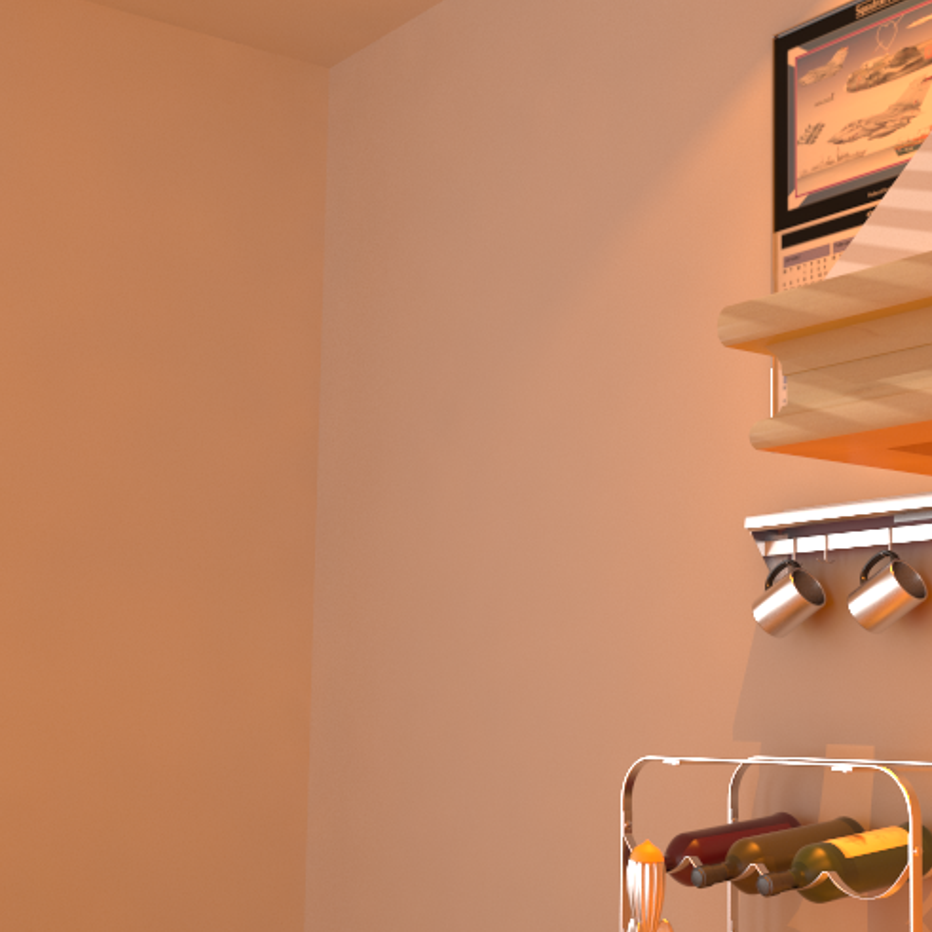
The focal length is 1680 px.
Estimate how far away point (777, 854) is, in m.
2.128
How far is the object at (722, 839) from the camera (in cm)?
225.8
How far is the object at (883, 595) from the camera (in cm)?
219.1
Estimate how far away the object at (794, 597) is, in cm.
233.3
